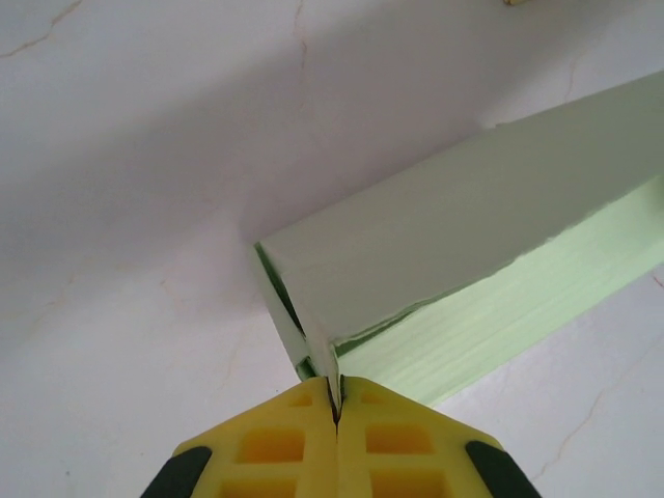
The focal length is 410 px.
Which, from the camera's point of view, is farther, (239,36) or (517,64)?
(517,64)

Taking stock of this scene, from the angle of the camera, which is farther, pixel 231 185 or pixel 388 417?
pixel 231 185

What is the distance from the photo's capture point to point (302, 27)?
0.715 ft

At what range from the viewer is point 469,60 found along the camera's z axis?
0.769ft

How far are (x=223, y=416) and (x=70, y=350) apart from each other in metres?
0.08

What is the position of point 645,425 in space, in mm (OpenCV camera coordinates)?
(195, 110, 251)

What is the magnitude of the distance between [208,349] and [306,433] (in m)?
0.15

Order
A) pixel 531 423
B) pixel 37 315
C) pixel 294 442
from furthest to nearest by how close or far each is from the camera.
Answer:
1. pixel 531 423
2. pixel 37 315
3. pixel 294 442

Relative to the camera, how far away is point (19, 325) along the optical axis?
19.2 cm

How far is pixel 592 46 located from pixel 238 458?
0.986ft

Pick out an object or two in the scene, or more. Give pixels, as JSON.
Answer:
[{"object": "box", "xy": [467, 239]}]

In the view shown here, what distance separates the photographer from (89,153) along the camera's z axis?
0.651ft

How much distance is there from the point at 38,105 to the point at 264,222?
0.12m

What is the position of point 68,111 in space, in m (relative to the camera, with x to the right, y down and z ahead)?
(-0.129, -0.067, 0.197)

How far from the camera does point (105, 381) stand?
19.8 centimetres

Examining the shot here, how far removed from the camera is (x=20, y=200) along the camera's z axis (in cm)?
19.3

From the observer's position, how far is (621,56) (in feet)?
0.83

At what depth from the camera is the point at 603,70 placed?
0.25 m
